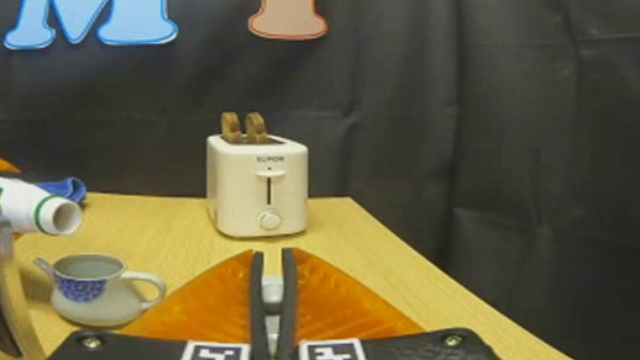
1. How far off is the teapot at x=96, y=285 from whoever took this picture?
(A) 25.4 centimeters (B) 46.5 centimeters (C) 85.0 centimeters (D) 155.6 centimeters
(A) 25.4 centimeters
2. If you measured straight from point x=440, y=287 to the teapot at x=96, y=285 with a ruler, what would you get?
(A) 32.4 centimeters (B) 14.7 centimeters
(A) 32.4 centimeters
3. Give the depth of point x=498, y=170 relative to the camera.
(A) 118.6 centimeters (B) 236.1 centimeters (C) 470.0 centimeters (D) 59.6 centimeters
(D) 59.6 centimeters
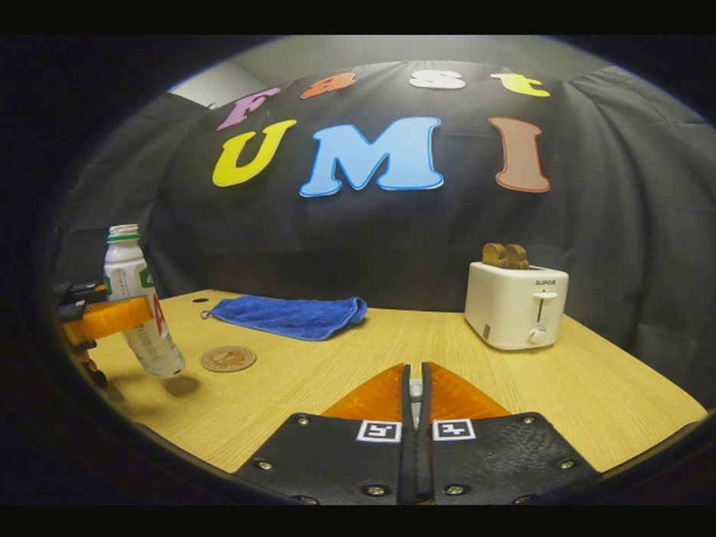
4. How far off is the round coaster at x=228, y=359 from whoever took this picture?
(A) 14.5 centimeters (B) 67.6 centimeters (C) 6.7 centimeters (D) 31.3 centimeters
(D) 31.3 centimeters
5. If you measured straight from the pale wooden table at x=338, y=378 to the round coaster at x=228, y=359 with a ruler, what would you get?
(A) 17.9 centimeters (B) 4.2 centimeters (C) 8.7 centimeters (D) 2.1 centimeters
(A) 17.9 centimeters
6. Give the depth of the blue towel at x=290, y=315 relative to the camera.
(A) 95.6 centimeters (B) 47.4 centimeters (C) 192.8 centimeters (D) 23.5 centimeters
(B) 47.4 centimeters
